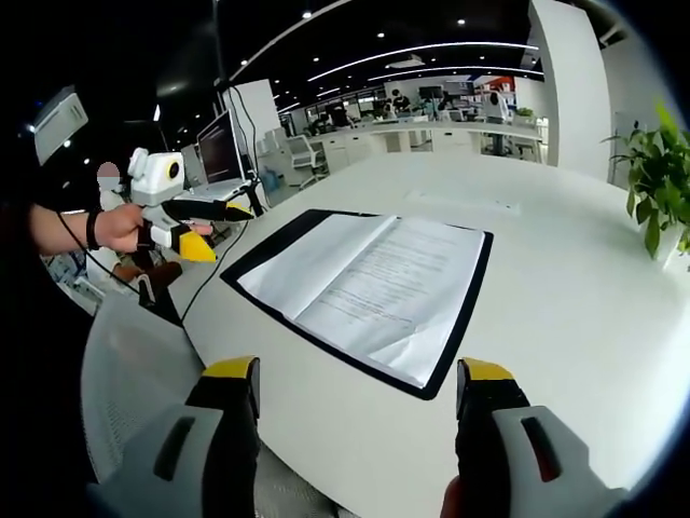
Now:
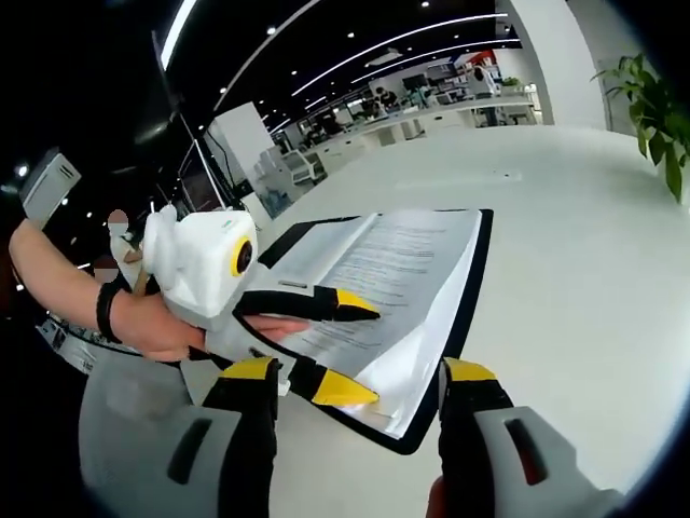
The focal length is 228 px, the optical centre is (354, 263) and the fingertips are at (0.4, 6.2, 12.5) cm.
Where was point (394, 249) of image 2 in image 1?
[413, 249]
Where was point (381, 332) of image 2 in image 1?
[407, 311]
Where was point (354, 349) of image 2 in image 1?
[387, 320]
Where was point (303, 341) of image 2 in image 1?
[336, 309]
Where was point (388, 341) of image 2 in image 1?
[414, 319]
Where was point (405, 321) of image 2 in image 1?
[426, 305]
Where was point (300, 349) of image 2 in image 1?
[333, 316]
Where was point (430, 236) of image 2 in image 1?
[443, 244]
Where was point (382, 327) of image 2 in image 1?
[408, 306]
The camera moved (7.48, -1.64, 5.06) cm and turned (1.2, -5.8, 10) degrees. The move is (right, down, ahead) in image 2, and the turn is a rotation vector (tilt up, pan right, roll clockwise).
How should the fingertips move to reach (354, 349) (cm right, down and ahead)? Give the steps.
Match in image 1: (387, 320)
Lens distortion: small
Without the rotation = (387, 320) rotated by (-1.2, 5.8, -10) degrees = (421, 318)
Shift in x = 421 - 354 = 67 px
Pixels from centre = 421 - 354 = 67 px
Depth = (focal length * move right - pixels from centre * move ahead) / shift = (228 * 7.48 - 67 * 5.06) / 67 = (1705.44 - 339.02) / 67 = 1366.42 / 67 = 20.4 cm
Right of the camera ~ 0.0 cm
Down from the camera ~ 8.0 cm
From the fingertips = (right, down, depth) - fingertips = (0.0, 8.0, 20.4) - (0.4, 6.2, 12.5) = (-0.4, 1.8, 7.9) cm
Is that point where the fingertips would close? no
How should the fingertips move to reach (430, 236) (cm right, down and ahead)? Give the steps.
Match in image 1: (443, 244)
Lens distortion: too large to triangulate
Estimated depth ~ 28.9 cm
Right of the camera ~ 10.2 cm
Down from the camera ~ -3.6 cm
From the fingertips = (right, down, depth) - fingertips = (10.2, -3.6, 28.9) - (0.4, 6.2, 12.5) = (9.8, -9.8, 16.4) cm
Is that point where the fingertips would close? no
